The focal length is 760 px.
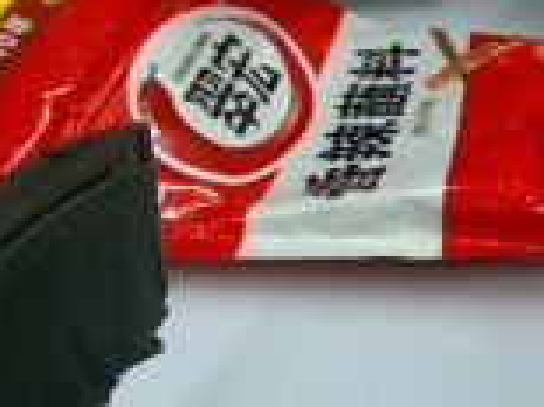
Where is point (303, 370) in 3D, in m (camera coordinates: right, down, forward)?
(0.009, 0.044, 0.212)

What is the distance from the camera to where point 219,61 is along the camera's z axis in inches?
11.33

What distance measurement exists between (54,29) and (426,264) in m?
0.144

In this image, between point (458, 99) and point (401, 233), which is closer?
point (401, 233)

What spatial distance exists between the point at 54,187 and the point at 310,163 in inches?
7.42

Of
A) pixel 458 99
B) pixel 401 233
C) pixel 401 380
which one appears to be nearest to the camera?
pixel 401 380

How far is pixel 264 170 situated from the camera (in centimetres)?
26.1

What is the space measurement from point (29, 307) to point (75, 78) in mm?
203

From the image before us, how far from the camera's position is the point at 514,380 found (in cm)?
20.1

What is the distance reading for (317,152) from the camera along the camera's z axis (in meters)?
0.265

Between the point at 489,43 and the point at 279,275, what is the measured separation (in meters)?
0.135

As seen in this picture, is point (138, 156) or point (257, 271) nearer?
point (138, 156)

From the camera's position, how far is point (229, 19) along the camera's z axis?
30.0 centimetres

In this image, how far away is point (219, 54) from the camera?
0.289 metres

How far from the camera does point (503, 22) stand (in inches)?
13.72

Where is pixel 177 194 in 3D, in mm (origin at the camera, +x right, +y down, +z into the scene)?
(-28, -3, 249)

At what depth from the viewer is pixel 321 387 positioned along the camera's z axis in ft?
0.679

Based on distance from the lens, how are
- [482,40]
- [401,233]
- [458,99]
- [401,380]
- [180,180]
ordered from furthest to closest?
[482,40] → [458,99] → [180,180] → [401,233] → [401,380]

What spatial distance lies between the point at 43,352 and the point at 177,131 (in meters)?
0.195

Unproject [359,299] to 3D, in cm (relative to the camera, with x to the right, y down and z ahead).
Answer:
(2.6, 2.8, 22.8)

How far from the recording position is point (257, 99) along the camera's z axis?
0.930 feet

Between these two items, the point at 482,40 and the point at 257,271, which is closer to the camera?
the point at 257,271

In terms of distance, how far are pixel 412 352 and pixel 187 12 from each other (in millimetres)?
156
